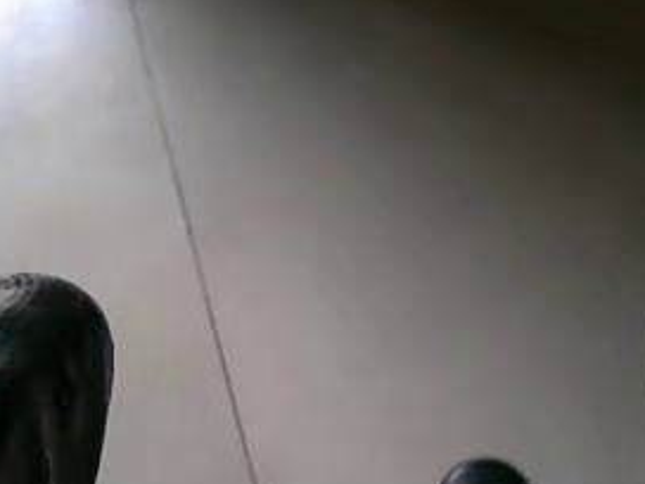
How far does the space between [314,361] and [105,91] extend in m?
0.24

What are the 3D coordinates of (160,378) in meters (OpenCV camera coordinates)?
(-0.110, 0.093, 0.653)

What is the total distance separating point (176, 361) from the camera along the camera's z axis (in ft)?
2.15

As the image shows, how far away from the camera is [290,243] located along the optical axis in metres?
0.67

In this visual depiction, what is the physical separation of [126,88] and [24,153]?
0.09 meters

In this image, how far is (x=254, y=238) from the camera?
670mm

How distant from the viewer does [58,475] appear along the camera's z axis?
0.08 m

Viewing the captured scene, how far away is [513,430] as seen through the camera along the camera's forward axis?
629mm

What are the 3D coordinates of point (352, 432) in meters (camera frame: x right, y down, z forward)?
(0.019, 0.127, 0.634)

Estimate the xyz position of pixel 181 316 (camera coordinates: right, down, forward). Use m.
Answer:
(-0.097, 0.052, 0.661)

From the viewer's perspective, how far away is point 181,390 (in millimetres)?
650

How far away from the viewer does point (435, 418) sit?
633 mm

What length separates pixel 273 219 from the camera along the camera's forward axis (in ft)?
2.21

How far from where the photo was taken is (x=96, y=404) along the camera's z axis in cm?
9.7
